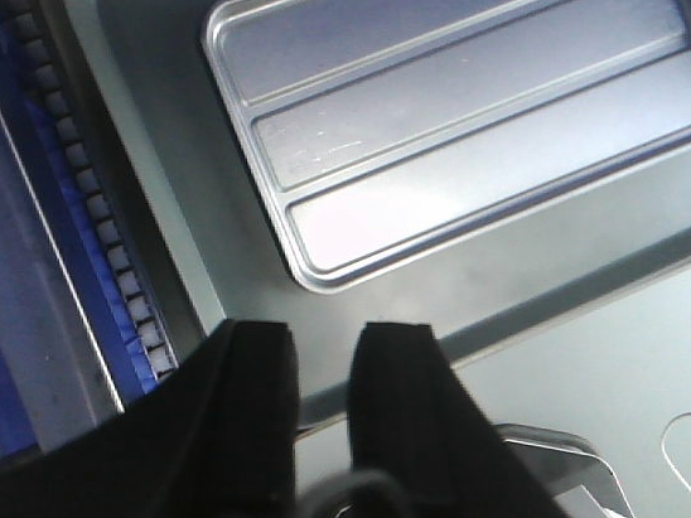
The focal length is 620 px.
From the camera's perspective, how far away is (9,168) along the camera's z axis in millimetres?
255

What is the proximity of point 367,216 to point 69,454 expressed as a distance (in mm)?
245

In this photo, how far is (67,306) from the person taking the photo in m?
0.26

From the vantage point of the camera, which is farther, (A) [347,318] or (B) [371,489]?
(A) [347,318]

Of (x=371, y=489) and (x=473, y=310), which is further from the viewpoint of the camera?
(x=473, y=310)

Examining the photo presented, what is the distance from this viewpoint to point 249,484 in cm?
7.4

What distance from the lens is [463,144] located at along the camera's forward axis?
1.031ft

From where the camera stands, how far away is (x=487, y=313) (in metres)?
0.32

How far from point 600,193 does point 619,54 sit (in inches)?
2.85

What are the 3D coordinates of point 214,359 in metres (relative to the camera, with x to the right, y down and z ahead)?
(-0.020, 0.015, 0.094)

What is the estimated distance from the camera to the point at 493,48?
1.038ft

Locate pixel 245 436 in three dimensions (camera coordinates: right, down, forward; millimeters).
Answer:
(-13, 23, 81)

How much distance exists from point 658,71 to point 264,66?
0.667 ft

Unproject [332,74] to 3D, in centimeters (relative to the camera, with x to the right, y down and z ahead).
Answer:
(-0.7, -9.1, 30.3)

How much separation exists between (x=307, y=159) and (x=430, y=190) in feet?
0.21

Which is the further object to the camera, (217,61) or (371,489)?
(217,61)

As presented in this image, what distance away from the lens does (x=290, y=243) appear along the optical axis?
0.29 metres

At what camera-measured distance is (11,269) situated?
25.7 cm

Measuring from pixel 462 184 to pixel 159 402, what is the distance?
25.4cm

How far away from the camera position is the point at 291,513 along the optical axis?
7.4 cm

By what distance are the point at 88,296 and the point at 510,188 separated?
20.8 centimetres
